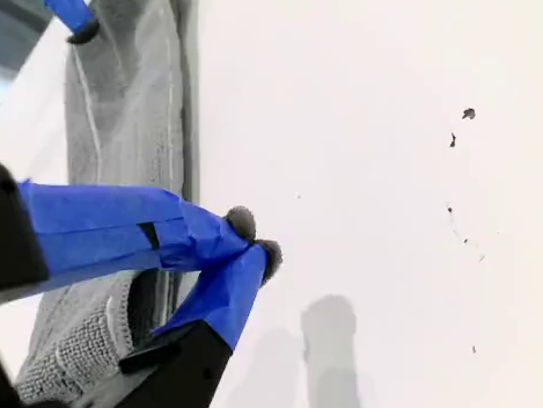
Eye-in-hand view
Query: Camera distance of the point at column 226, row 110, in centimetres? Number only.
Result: 26.6
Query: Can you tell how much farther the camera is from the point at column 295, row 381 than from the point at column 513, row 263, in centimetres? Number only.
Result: 4.1
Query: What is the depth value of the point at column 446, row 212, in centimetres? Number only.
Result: 14.5
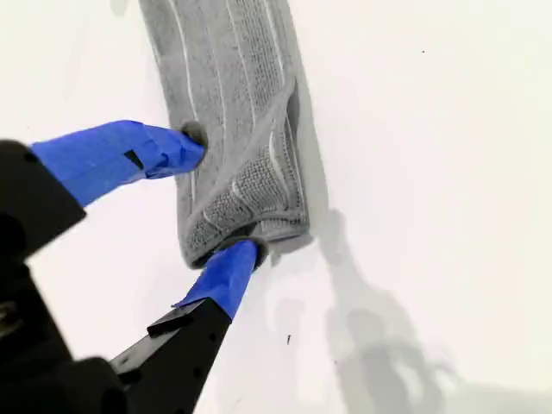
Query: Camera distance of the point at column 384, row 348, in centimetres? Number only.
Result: 18.8
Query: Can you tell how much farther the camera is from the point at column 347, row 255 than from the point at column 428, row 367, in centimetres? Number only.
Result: 2.8
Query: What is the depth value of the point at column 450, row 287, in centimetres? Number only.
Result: 16.5
